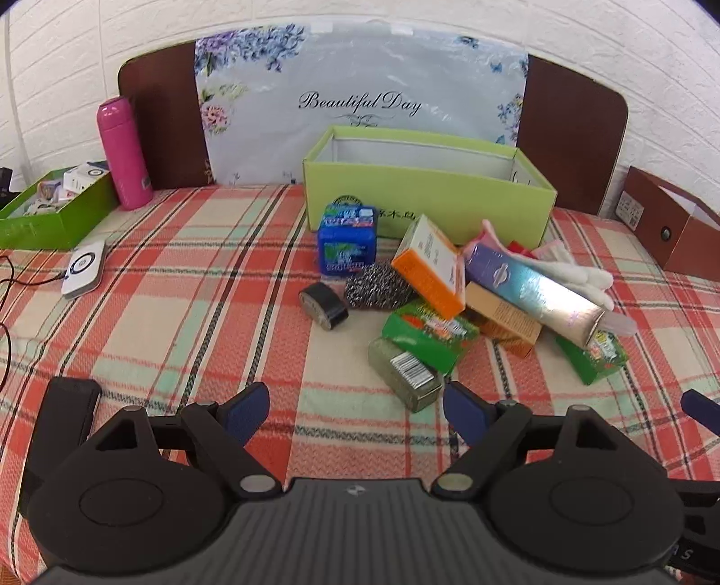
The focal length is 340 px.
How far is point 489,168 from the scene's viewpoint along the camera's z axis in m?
0.437

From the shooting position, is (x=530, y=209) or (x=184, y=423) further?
(x=530, y=209)

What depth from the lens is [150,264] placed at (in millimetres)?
342

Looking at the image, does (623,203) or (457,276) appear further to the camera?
(623,203)

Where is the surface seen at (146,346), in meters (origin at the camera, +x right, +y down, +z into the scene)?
(-0.191, 0.038, 0.262)

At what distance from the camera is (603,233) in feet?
1.389

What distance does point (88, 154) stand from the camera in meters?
0.458

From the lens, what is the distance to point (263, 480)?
61mm

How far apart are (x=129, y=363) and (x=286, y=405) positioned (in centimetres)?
15.3

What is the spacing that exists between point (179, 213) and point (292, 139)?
0.199 metres

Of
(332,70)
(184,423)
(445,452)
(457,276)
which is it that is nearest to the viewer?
(184,423)

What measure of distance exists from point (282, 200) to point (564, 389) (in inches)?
16.15

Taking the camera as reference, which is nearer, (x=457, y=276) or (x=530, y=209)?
(x=457, y=276)

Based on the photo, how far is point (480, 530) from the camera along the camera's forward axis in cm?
4.5

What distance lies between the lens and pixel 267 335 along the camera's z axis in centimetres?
28.0

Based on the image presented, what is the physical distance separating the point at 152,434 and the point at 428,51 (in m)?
0.491

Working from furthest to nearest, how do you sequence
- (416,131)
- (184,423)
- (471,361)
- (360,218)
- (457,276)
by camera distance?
1. (416,131)
2. (360,218)
3. (457,276)
4. (471,361)
5. (184,423)

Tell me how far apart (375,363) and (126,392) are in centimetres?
21.1

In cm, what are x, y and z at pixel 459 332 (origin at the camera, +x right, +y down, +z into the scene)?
(8.0, 2.1, 25.0)

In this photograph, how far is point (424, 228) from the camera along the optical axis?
303mm

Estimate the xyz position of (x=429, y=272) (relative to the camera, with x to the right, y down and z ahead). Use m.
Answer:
(0.055, -0.024, 0.247)

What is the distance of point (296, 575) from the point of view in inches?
1.46

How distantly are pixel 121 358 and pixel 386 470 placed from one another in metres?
0.247
